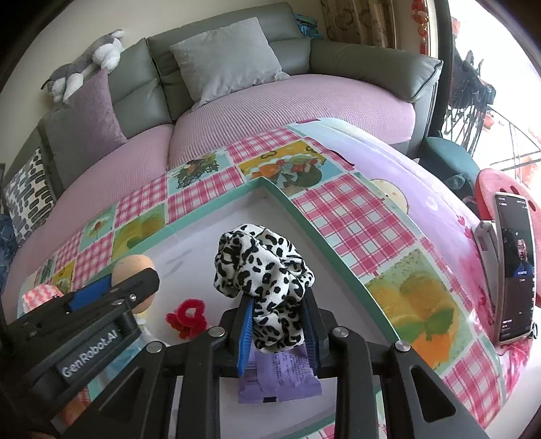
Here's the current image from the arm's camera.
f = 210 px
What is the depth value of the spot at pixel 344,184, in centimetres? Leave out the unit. 23.8
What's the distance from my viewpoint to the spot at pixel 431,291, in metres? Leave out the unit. 0.144
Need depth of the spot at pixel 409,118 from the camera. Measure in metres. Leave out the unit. 0.517
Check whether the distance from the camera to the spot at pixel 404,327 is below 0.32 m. yes
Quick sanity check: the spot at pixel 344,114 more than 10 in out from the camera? yes
